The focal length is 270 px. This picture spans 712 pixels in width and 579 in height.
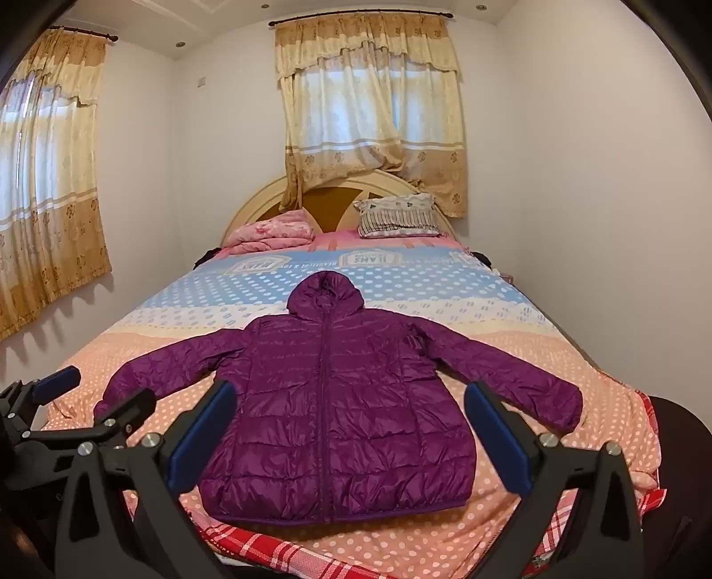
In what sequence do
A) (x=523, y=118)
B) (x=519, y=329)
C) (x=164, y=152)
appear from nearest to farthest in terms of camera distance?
(x=519, y=329) < (x=523, y=118) < (x=164, y=152)

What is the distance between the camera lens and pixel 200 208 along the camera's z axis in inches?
84.07

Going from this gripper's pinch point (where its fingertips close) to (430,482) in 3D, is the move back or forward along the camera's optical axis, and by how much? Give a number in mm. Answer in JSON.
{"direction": "forward", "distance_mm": 154}

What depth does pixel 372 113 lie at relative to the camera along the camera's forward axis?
167.3 centimetres

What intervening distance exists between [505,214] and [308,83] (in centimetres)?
190.4

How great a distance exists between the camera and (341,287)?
0.88 m

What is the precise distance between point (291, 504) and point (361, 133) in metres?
2.11

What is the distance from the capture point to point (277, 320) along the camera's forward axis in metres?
0.72

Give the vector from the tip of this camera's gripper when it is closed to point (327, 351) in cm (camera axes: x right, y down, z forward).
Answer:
(-4.4, 6.4, 45.3)

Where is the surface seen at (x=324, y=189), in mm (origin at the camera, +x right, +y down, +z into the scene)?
(-178, -880, 1970)

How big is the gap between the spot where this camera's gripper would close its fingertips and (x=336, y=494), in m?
0.25

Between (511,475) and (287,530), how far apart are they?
0.34m

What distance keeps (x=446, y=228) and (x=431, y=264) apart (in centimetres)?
98.0

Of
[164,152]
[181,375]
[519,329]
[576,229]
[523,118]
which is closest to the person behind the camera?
[181,375]

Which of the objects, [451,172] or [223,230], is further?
[223,230]

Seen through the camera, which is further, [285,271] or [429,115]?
[429,115]

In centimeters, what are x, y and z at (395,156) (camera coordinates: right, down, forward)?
(36.3, -110.5, 181.7)

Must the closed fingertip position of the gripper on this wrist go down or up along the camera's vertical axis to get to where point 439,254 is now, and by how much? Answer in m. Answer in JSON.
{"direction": "up", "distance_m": 0.294}

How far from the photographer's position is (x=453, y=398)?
415 mm

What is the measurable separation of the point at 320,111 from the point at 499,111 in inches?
57.34

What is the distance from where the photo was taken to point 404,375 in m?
0.47

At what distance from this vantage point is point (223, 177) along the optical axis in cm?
200.8

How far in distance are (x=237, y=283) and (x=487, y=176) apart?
1973mm

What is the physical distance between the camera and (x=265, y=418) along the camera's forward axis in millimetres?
401

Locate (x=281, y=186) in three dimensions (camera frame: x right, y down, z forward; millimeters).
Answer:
(-522, -938, 1987)

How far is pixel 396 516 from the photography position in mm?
280

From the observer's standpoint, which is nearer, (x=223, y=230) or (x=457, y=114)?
(x=457, y=114)
